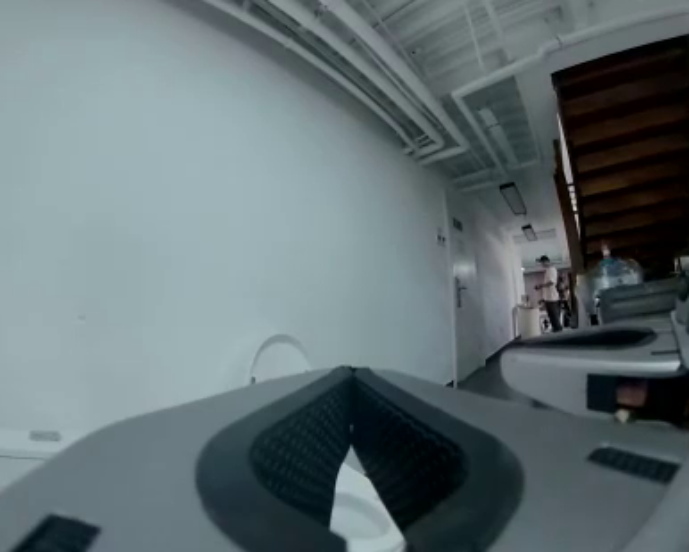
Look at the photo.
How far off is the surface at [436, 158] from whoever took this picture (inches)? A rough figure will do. ~92 in.
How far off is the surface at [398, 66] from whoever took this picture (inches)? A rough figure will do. ~52 in.
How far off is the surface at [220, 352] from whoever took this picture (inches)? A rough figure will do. ~38 in.
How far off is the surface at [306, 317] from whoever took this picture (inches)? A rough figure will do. ~51 in.
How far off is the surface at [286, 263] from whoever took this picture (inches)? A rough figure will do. ~49 in.
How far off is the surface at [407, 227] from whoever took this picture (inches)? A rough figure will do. ~84 in.
